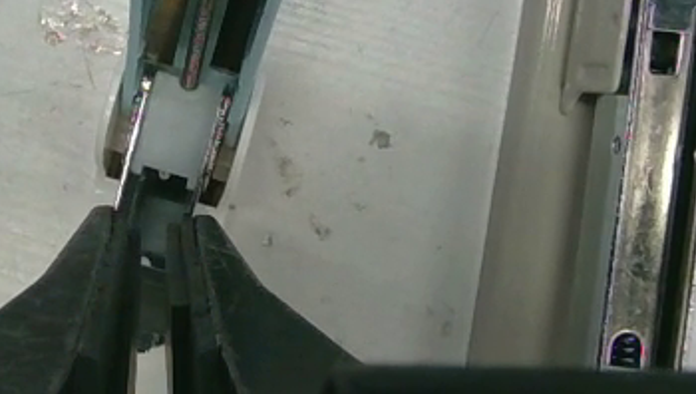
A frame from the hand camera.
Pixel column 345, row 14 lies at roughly 7.1 inches from the camera.
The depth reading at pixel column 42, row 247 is 7.0 inches.
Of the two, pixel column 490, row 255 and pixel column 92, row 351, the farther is pixel column 490, row 255.
